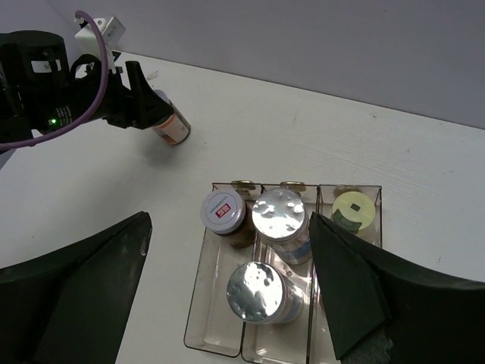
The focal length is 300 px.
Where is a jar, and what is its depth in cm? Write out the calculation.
Position in the image: (263, 297)
Edges: (244, 320), (281, 274)
Size in the image = sqrt((281 - 244)^2 + (320 - 274)^2) = 59 px
True size ≈ 5.5 cm
Depth = focal length * true size / size in the image = 300 * 5.5 / 59 = 28.0 cm
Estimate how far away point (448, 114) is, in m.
0.442
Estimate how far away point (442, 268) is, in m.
0.377
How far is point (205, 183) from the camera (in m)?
0.537
